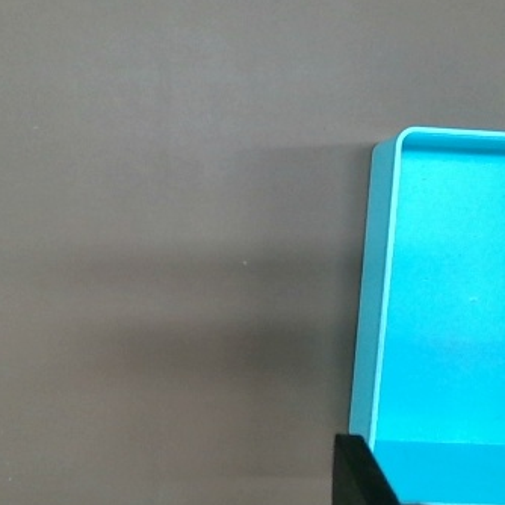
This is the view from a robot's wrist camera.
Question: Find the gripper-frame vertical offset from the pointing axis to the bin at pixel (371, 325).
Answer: 6.4 cm down.

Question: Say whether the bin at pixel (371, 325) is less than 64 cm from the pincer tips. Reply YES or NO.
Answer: YES.

